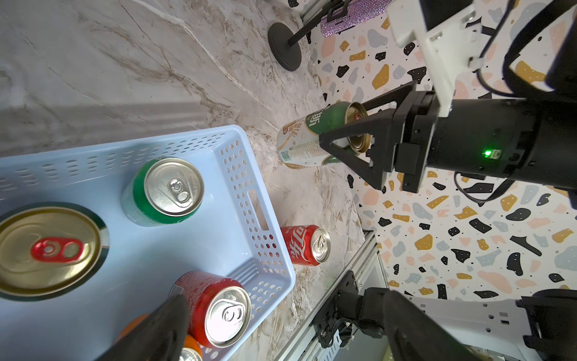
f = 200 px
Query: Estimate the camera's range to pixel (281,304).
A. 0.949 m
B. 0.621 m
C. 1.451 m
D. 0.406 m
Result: D
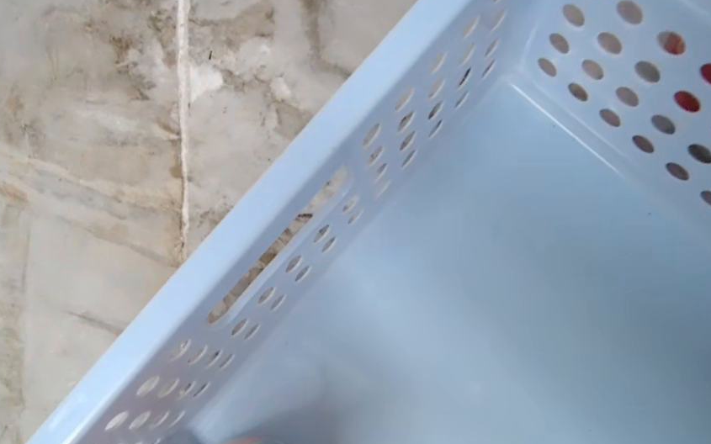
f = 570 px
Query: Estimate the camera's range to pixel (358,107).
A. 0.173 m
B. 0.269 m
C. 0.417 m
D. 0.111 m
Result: A
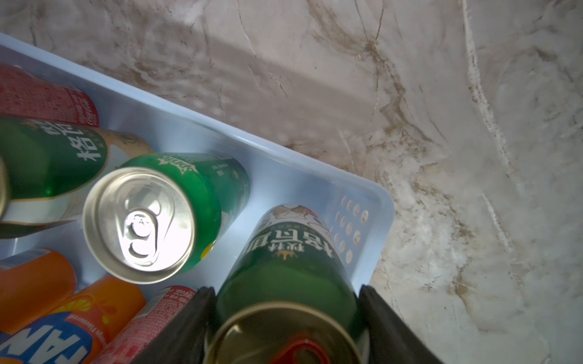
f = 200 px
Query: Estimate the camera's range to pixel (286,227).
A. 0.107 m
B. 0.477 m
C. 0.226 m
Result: A
